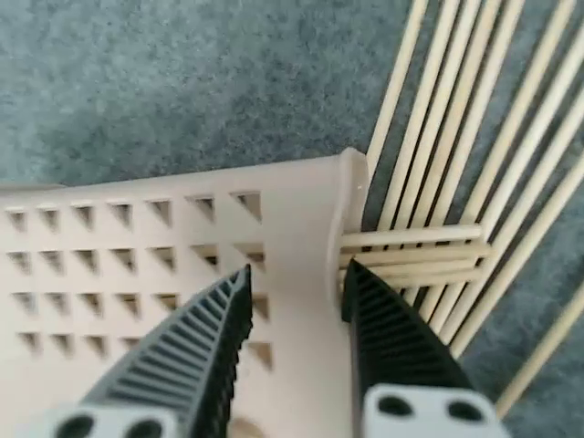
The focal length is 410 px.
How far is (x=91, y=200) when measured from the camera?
0.553ft

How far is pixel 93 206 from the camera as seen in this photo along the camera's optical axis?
0.168m

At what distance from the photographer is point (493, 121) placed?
0.490ft

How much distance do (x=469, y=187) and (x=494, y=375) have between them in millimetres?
81

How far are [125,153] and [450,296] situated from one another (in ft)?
0.493

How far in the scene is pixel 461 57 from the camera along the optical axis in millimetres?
147

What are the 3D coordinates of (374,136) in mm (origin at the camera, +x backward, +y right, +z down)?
(-155, 34, -30)

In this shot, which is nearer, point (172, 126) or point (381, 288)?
point (381, 288)

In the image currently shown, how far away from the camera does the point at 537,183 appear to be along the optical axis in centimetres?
15.1

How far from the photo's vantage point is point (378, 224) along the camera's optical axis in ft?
0.537

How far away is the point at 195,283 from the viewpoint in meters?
0.156

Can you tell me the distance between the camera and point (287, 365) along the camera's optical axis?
0.519ft

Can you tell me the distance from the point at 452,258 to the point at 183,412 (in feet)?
0.392

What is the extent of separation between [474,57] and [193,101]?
4.10 inches

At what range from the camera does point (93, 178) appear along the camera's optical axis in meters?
0.199

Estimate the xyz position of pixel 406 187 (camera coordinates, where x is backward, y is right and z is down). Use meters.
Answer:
(-0.158, 0.046, -0.011)

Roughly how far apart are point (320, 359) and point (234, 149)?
87 millimetres

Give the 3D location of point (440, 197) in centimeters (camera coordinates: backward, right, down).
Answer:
(-15.6, 5.9, -0.7)

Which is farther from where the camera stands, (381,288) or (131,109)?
(131,109)

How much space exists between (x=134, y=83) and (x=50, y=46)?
0.046 meters
